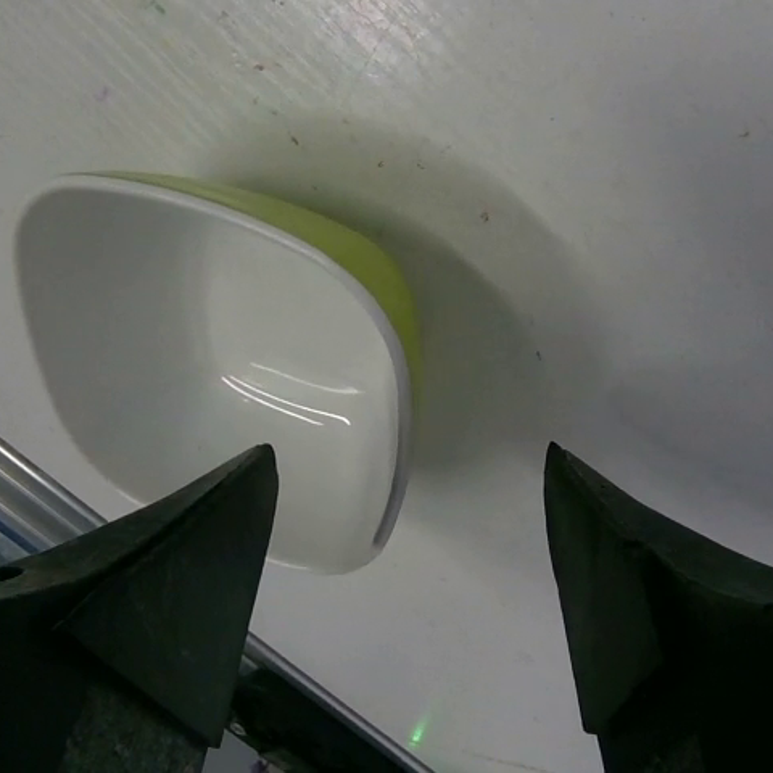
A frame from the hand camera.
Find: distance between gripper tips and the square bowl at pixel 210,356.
~8.8 cm
